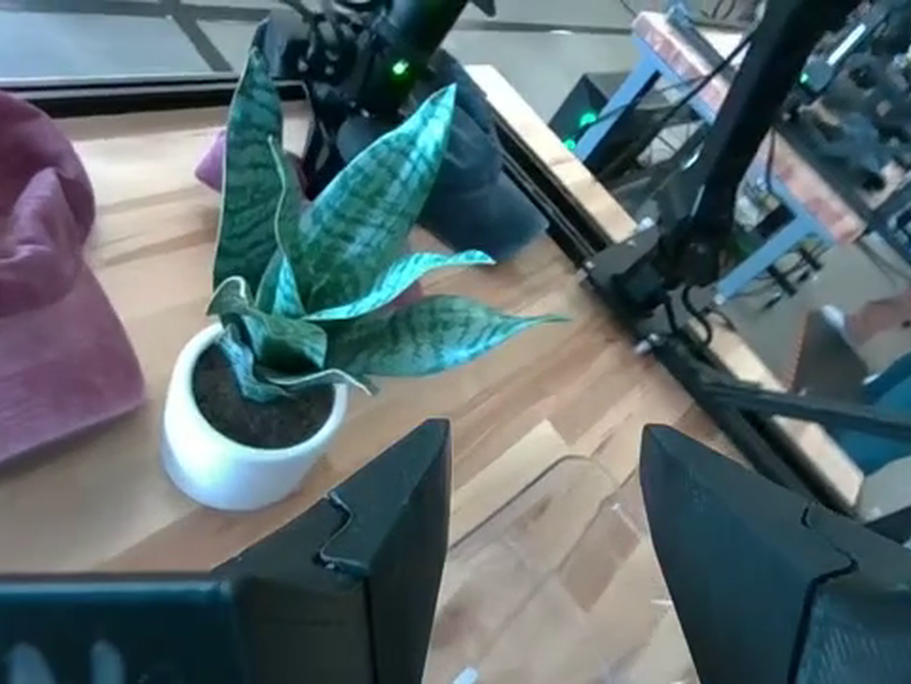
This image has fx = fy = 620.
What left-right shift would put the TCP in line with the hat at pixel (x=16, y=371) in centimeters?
Left: 26.2 cm
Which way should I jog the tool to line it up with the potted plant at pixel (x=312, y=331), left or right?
Left
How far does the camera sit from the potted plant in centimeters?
26.0 cm
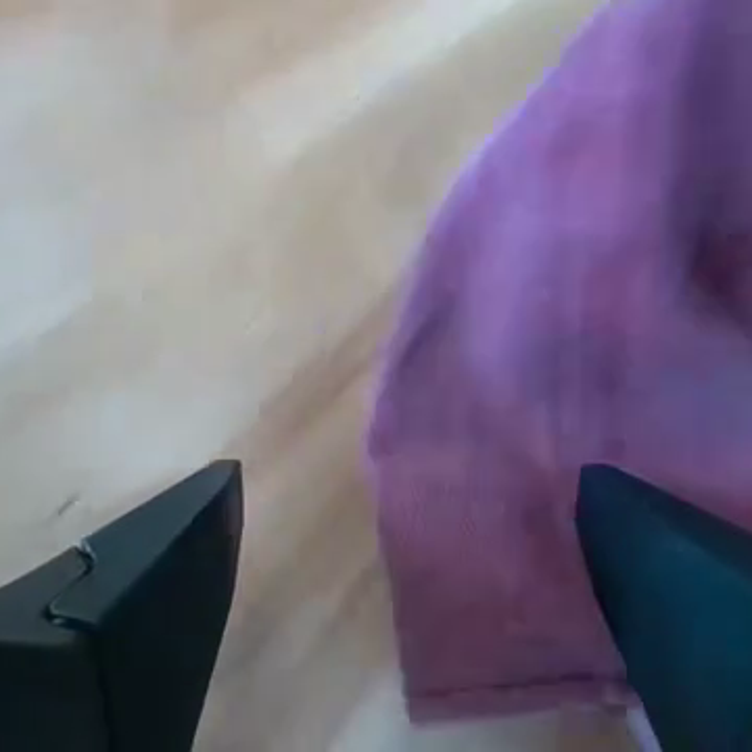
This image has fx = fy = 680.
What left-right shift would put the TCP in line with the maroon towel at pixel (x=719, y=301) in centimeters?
Right: 6.0 cm
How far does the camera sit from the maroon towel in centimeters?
13.3 cm
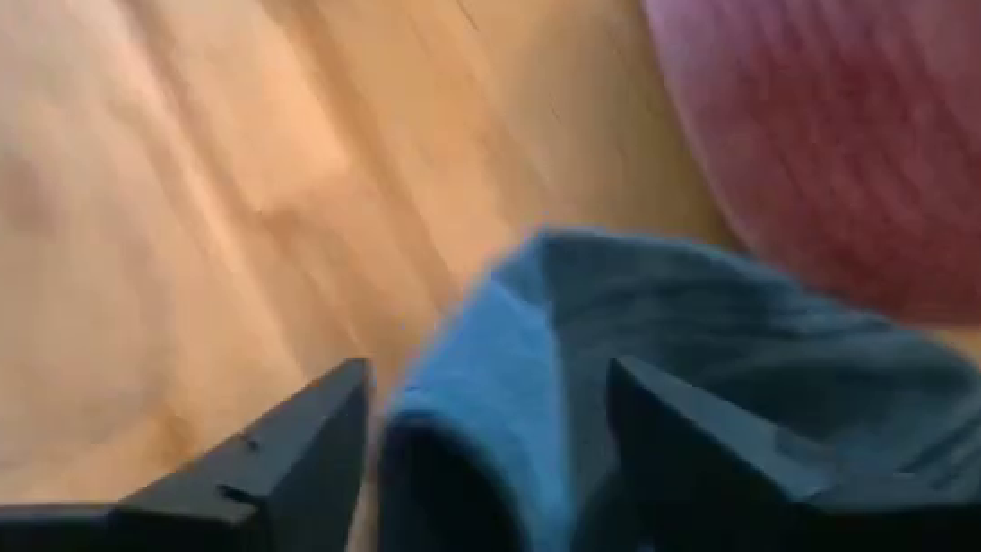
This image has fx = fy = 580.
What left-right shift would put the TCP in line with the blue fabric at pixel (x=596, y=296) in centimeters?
Right: 2.8 cm
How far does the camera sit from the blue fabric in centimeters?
14.6 cm
